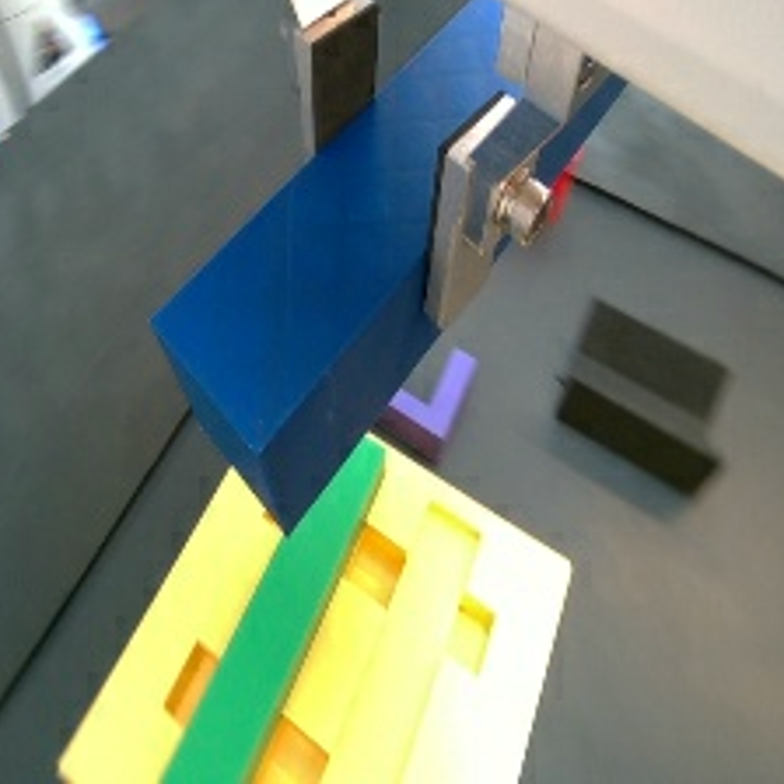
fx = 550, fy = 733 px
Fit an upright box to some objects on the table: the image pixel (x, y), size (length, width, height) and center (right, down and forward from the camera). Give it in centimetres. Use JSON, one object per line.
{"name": "black block", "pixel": [642, 393], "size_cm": [11.7, 9.1, 4.6], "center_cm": [21.2, -1.2, 47.5]}

